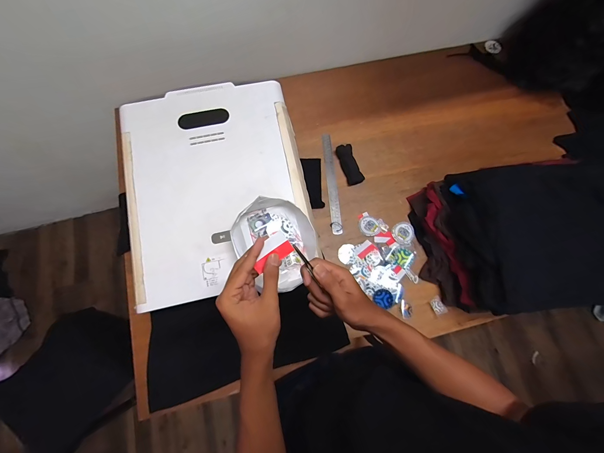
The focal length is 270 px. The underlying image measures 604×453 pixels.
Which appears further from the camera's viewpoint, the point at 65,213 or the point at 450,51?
the point at 65,213

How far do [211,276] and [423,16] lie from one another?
43.42 inches

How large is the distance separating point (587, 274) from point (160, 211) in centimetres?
105.7

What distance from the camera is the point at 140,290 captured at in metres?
0.563

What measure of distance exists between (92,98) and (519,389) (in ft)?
9.800

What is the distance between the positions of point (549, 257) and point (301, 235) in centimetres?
65.6

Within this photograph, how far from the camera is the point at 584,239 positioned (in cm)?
67.7

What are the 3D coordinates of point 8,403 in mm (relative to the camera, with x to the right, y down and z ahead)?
(-963, 581, 878)

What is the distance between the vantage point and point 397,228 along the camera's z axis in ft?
2.551

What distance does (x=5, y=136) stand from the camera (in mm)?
1435

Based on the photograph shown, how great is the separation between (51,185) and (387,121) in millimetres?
1930

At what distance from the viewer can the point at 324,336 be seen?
2.308 ft

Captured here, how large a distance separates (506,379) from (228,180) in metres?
1.779

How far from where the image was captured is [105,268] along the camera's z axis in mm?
1564

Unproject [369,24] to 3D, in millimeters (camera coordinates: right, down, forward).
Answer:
(242, -722, 958)

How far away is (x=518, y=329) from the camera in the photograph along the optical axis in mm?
1508

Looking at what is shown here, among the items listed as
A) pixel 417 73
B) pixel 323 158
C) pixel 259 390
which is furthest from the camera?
pixel 417 73

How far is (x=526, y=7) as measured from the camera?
2.844ft

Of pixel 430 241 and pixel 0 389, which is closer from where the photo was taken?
pixel 430 241

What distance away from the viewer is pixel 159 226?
592 mm

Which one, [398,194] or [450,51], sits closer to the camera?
[398,194]

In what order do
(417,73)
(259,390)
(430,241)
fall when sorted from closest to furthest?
1. (259,390)
2. (430,241)
3. (417,73)

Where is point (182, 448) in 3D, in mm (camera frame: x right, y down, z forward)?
(-573, 1065, 1282)
